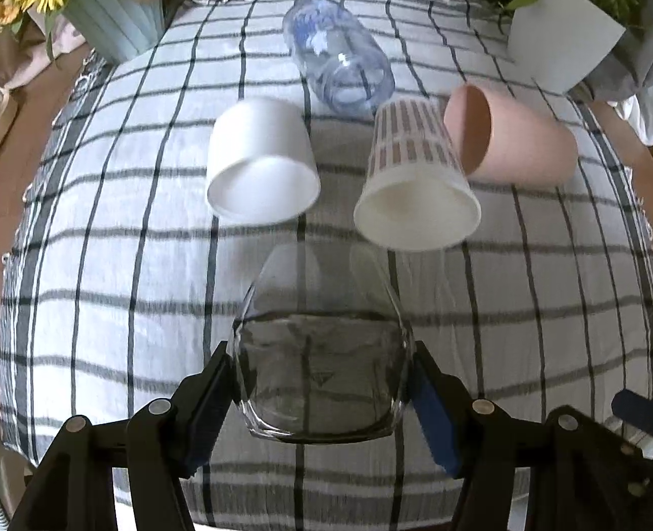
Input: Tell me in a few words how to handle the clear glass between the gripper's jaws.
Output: Grip gently; it may break.
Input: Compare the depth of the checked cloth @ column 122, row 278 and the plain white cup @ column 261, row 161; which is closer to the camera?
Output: the plain white cup
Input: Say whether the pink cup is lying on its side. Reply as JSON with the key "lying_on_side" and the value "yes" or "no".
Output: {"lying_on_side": "yes"}
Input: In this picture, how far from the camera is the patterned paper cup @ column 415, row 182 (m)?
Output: 0.152 m
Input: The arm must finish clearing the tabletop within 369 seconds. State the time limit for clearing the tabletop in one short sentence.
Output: The time limit is 369 seconds.
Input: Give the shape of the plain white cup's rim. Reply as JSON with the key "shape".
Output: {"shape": "round"}
